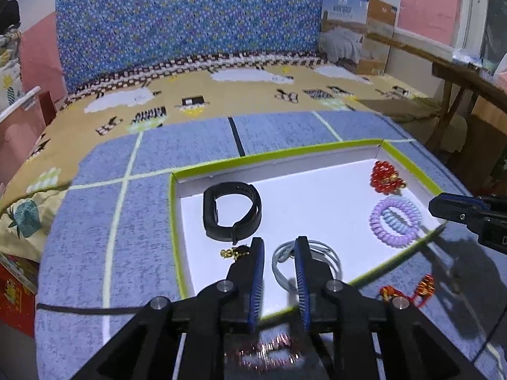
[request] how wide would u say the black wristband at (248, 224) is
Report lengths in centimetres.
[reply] 5.1 centimeters
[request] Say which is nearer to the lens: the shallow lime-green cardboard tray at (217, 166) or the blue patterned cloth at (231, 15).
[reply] the shallow lime-green cardboard tray
